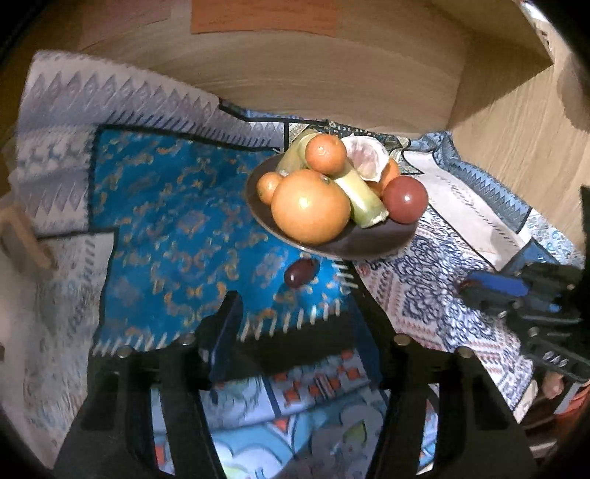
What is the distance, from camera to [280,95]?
290 millimetres

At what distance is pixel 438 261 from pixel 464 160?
33.5 cm

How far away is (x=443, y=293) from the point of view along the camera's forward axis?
174 mm

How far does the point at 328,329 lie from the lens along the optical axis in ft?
0.492

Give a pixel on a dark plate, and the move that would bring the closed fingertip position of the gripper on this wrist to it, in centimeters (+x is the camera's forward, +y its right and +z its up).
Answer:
(369, 248), offset (6.4, 6.6, 2.6)

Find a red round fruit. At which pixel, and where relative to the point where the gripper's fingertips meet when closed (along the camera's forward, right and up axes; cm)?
(405, 199), offset (6.5, 10.5, 7.1)

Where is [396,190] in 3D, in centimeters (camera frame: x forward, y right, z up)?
(20.1, 9.9, 4.6)

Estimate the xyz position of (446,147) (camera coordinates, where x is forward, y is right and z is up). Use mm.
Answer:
(390, 335, 199)

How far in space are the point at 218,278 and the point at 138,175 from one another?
0.136 metres

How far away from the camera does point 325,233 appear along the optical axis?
0.571ft

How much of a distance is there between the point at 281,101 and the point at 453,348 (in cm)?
36.9

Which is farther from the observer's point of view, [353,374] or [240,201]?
[240,201]

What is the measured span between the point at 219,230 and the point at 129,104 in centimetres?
15.0

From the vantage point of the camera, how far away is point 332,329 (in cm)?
15.0

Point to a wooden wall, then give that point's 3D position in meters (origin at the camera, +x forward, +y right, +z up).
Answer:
(313, 74), at (0.276, 0.029, 0.246)

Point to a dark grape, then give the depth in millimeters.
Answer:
(301, 272), 172 millimeters

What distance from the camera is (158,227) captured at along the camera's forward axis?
0.200m

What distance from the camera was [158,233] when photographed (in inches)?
7.60

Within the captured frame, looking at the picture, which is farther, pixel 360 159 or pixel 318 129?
pixel 318 129

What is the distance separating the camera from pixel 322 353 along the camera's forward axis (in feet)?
0.446

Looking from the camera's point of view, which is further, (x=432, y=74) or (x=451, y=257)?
(x=432, y=74)
